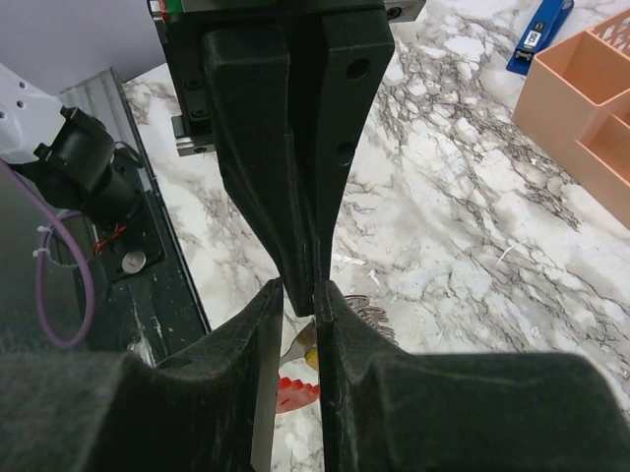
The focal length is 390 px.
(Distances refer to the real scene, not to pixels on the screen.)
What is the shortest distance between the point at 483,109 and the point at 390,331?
29.7cm

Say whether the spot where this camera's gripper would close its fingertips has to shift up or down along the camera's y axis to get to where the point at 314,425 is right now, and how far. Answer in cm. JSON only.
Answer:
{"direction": "down", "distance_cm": 15.1}

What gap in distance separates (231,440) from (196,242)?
0.416m

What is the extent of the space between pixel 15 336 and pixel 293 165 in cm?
47.8

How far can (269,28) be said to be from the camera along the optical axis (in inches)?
3.96

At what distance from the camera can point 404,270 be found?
39.7 cm

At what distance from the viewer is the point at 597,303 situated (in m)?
0.351

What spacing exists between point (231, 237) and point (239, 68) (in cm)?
36.5

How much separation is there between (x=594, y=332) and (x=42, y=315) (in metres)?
0.567

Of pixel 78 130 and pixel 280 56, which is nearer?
pixel 280 56

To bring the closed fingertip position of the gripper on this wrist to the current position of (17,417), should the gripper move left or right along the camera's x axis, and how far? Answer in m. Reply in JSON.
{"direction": "left", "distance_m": 0.017}

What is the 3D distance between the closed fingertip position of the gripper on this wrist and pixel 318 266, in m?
0.017

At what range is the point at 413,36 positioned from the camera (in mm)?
547

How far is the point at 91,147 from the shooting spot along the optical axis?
0.387 metres

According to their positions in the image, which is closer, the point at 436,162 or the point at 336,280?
the point at 336,280

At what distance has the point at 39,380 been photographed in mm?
33

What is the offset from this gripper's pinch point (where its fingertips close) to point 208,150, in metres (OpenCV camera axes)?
(-0.044, -0.059, 0.033)

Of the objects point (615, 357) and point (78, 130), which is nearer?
point (615, 357)

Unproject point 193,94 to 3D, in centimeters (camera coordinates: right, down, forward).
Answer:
(-4.0, -4.7, 12.6)

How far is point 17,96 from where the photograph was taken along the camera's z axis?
1.072ft

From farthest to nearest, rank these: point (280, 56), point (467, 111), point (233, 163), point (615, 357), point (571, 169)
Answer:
1. point (467, 111)
2. point (571, 169)
3. point (615, 357)
4. point (233, 163)
5. point (280, 56)

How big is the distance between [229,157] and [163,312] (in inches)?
12.42

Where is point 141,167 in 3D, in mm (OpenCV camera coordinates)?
(-238, -95, 522)

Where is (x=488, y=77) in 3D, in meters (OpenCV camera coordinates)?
(0.219, -0.205, 0.490)

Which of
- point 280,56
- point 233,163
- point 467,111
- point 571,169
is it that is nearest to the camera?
point 280,56

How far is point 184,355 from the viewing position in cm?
7.6

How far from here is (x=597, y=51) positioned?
38.1 centimetres
